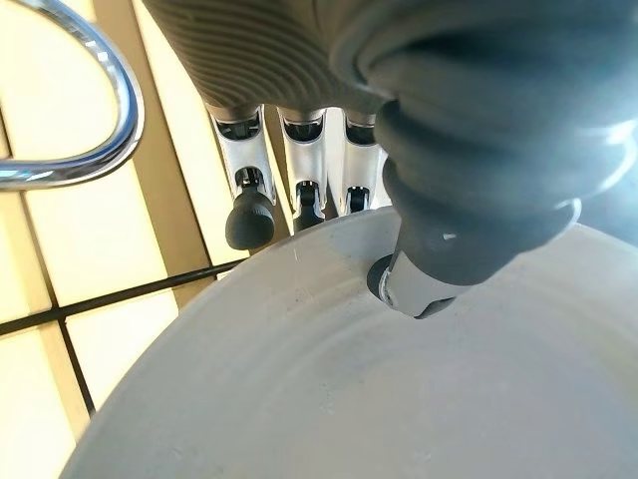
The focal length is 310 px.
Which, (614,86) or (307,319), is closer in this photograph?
(614,86)

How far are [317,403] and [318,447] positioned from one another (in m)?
0.010

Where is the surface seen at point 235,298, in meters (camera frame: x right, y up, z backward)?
(-0.022, -0.010, -0.078)

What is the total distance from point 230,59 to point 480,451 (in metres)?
0.108

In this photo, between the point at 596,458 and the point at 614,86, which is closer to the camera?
the point at 614,86

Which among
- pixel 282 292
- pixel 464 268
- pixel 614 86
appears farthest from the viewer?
pixel 282 292

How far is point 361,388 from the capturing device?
0.090m

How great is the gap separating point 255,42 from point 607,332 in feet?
0.381

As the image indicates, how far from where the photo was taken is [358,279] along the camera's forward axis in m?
0.087

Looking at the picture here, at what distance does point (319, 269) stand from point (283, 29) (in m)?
0.053

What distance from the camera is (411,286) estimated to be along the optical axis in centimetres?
6.4

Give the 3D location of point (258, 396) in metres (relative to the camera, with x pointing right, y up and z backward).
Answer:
(-0.017, -0.036, -0.081)

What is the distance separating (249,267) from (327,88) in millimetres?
45

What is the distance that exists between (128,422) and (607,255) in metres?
0.130

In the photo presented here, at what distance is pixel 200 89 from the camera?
0.204ft

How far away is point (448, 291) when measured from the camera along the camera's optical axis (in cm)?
6.1

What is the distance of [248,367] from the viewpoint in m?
0.080

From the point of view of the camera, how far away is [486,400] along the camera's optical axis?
0.090 meters

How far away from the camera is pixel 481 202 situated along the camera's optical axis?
0.138ft

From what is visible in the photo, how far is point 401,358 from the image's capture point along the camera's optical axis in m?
0.093

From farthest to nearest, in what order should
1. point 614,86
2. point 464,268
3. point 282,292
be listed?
point 282,292 → point 464,268 → point 614,86

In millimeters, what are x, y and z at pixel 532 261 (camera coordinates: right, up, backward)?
(62, -1, -95)
